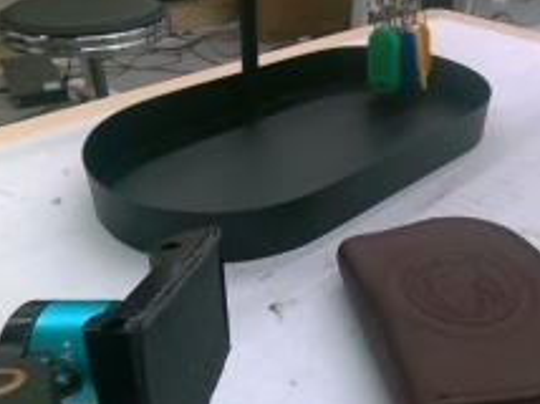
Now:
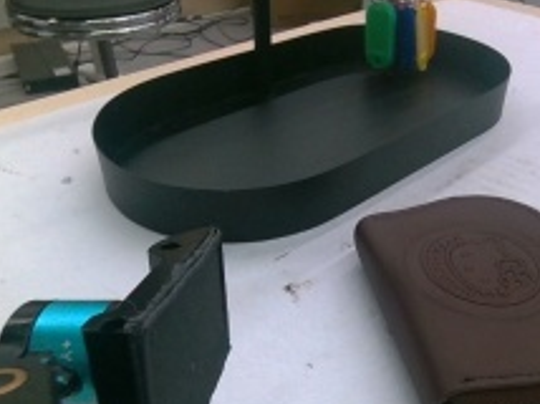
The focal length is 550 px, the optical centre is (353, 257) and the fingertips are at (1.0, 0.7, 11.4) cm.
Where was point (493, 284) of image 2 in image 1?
[469, 303]
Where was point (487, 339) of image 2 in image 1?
[462, 357]
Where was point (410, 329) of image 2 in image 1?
[388, 348]
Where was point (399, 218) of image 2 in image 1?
[381, 239]
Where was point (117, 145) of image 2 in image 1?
[105, 166]
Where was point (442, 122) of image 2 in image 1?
[426, 143]
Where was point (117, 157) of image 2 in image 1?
[105, 179]
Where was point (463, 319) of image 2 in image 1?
[439, 338]
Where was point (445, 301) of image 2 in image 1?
[422, 321]
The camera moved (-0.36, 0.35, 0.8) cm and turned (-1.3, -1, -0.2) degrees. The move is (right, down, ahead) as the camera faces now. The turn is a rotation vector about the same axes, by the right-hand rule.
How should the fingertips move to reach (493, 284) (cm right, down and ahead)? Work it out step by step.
Match in image 1: (469, 303)
Lens distortion: small
Without the rotation = (469, 303) rotated by (1.3, 1, 0.2) degrees = (479, 291)
Parallax in x = 479 - 493 = -14 px
Pixels from centre = 479 - 353 = 126 px
Depth = (focal length * move right - pixels from centre * move ahead) / parallax = (550 * (-0.36) - 126 * 0.8) / (-14) = (-198 - 100.8) / (-14) = -298.8 / (-14) = 21.3 cm
Right of the camera = (x - centre x) * depth / focal length = (493 - 353) * 21.3 / 550 = 5.4 cm
Down from the camera = (y - centre y) * depth / focal length = (284 - 257) * 21.3 / 550 = 1.0 cm
Offset = (right, down, depth) - fingertips = (5.4, 1.0, 21.3) - (1.0, 0.7, 11.4) = (4.4, 0.3, 9.9) cm
Between the fingers? no
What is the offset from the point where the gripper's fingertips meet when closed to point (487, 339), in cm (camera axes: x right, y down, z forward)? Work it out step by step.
Match in image 1: (462, 357)
Lens distortion: small
Without the rotation = (462, 357) rotated by (1.3, 1, 0.2) degrees = (471, 345)
Parallax in x = 471 - 487 = -16 px
Pixels from centre = 471 - 353 = 118 px
Depth = (focal length * move right - pixels from centre * move ahead) / parallax = (550 * (-0.36) - 118 * 0.8) / (-16) = (-198 - 94.4) / (-16) = -292.4 / (-16) = 18.3 cm
Right of the camera = (x - centre x) * depth / focal length = (487 - 353) * 18.3 / 550 = 4.5 cm
Down from the camera = (y - centre y) * depth / focal length = (339 - 257) * 18.3 / 550 = 2.7 cm
Offset = (right, down, depth) - fingertips = (4.5, 2.7, 18.3) - (1.0, 0.7, 11.4) = (3.5, 2.0, 6.9) cm
Between the fingers? no
